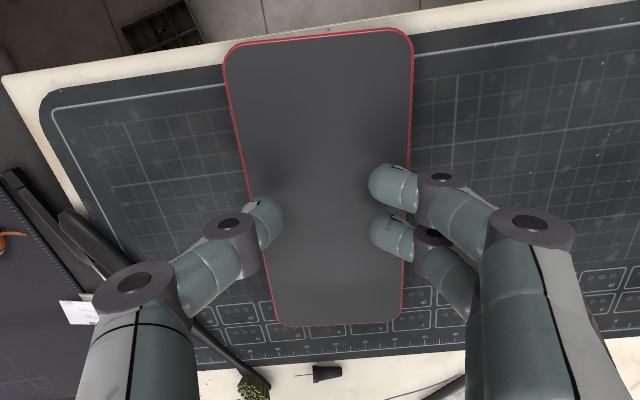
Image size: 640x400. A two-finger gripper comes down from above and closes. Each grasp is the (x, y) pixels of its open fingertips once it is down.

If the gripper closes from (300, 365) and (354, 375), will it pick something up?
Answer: No

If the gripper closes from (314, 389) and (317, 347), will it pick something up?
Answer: Yes

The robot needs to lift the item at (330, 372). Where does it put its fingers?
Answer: [[322, 384], [331, 354]]

